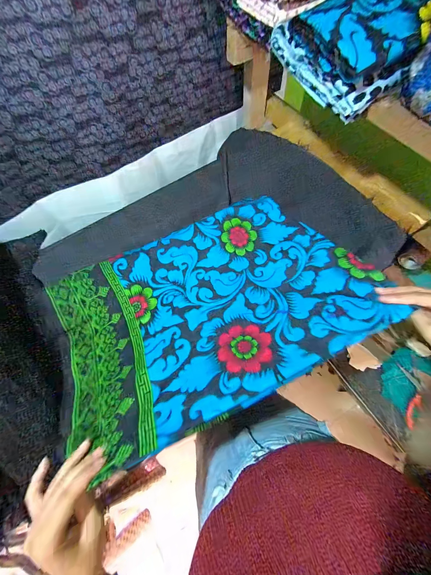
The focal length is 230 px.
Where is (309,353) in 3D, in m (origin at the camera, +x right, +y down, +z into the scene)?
(0.115, 0.081, 0.283)

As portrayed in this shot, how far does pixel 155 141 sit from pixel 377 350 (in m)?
0.867

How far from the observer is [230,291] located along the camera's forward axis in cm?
42.0

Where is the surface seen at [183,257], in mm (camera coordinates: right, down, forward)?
(-65, -61, 474)

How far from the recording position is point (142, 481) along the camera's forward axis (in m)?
0.630

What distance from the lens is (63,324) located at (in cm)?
42.2

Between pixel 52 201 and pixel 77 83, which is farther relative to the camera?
pixel 52 201

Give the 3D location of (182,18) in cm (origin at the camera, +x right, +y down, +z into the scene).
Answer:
(-7.3, -58.6, 50.8)

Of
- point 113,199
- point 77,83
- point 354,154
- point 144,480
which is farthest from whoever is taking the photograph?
point 113,199

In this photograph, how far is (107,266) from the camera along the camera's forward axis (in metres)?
0.479

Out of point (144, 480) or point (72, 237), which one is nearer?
point (72, 237)

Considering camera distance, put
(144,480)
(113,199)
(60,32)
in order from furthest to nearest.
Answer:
(113,199) > (144,480) > (60,32)

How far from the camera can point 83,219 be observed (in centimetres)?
76.0

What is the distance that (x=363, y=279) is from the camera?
35.0 centimetres

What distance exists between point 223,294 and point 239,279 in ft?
0.142

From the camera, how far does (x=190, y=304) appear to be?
16.26 inches

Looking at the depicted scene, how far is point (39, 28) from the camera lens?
410 mm

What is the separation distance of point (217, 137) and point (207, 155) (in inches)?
2.55

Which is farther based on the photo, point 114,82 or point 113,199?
point 113,199

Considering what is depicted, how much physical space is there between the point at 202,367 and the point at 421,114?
1.521 ft

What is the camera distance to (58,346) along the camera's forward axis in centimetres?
41.4

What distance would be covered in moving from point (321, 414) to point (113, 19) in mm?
1447

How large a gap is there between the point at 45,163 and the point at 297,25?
605 millimetres
